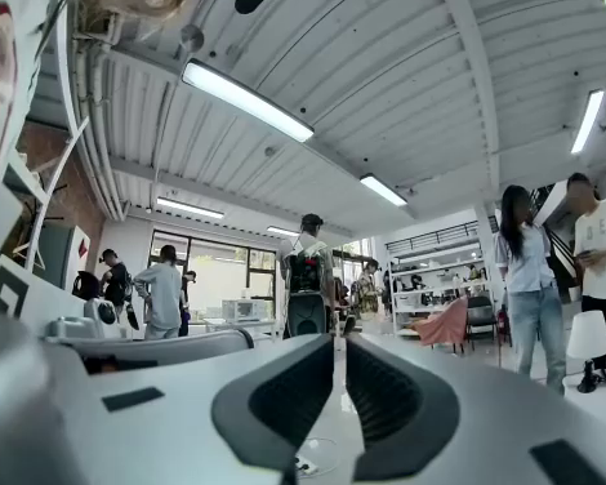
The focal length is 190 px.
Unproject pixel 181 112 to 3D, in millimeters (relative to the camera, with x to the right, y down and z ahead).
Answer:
(-1447, -1449, 1864)

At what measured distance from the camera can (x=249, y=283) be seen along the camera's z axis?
221.83 inches

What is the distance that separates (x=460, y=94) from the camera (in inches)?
52.40

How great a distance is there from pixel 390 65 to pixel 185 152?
2.759 m

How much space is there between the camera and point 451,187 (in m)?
3.082

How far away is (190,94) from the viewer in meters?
1.653

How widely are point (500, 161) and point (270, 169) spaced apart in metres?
3.840

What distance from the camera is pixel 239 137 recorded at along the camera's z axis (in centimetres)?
228.7

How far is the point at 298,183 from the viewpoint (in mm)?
3300

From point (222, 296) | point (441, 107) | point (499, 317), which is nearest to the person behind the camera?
point (441, 107)

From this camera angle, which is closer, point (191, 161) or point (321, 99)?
point (321, 99)

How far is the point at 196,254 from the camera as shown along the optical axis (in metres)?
5.064

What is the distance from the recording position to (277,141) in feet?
7.732

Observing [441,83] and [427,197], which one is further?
[427,197]

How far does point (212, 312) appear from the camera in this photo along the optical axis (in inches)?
159.29

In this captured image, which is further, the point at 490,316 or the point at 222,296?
the point at 222,296

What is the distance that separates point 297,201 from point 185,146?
7.295 ft

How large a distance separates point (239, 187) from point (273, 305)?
3.858 meters

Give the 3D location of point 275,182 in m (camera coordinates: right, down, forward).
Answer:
(-0.487, -1.017, 3.271)

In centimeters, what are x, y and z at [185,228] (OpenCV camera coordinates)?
(-313.8, -34.2, 491.9)

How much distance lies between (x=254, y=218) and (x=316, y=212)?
154.0 centimetres

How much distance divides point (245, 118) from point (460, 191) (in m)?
4.096

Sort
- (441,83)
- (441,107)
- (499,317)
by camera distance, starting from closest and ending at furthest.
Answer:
1. (441,83)
2. (441,107)
3. (499,317)
